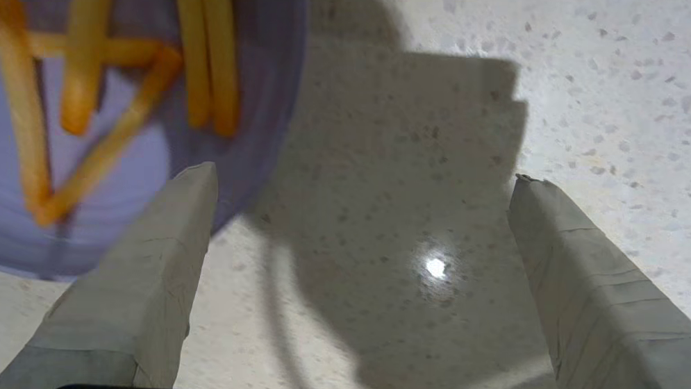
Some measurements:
The camera is separated from the fries at (22, 118) by 16 cm.
From the camera's viewpoint, the closer of the spot at pixel (512, 282) and the spot at pixel (251, 117) is the spot at pixel (251, 117).
Of the spot at pixel (653, 39) and the spot at pixel (10, 258), nearest the camera position is the spot at pixel (653, 39).
Depth comparison of the spot at pixel (381, 365) and the spot at pixel (597, 16): the farther is the spot at pixel (381, 365).
The fries at (22, 118) and the spot at pixel (512, 282) sit about 20 cm from each other.
The spot at pixel (251, 117) and the spot at pixel (318, 109) are 2 cm apart.
